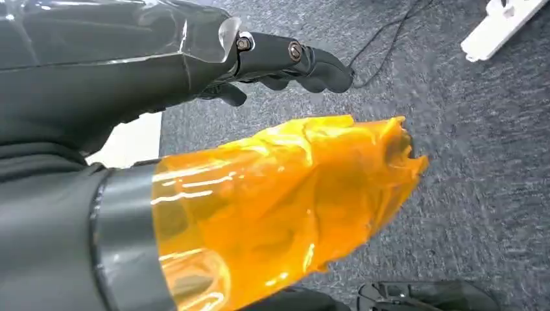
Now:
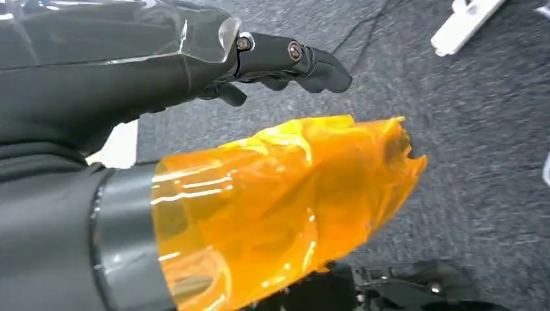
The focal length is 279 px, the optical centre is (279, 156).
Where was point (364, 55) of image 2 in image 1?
[388, 60]
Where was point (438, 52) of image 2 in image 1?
[469, 58]
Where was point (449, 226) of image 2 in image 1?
[476, 245]
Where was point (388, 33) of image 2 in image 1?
[415, 36]
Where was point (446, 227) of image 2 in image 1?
[472, 246]
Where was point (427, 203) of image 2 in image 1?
[452, 218]
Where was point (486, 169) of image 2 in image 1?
[520, 185]
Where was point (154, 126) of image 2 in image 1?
[176, 127]
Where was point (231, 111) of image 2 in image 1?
[251, 115]
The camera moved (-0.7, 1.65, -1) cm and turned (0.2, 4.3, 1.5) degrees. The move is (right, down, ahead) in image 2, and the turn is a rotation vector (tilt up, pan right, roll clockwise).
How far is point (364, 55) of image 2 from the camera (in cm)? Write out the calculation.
In image 1: (388, 60)
Lens distortion: small
With the camera's turn undone = (388, 60) rotated by (-0.2, -4.3, -1.5) degrees = (362, 61)
Shift in y = 61 - 55 = 6 px, too small to triangulate
Depth by eye ≈ 64.9 cm
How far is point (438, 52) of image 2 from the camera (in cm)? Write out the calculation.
In image 1: (469, 58)
Lens distortion: small
With the camera's turn undone = (469, 58) rotated by (-0.2, -4.3, -1.5) degrees = (437, 59)
Shift in y = 59 - 52 = 7 px, too small to triangulate
Depth by eye ≈ 56.2 cm
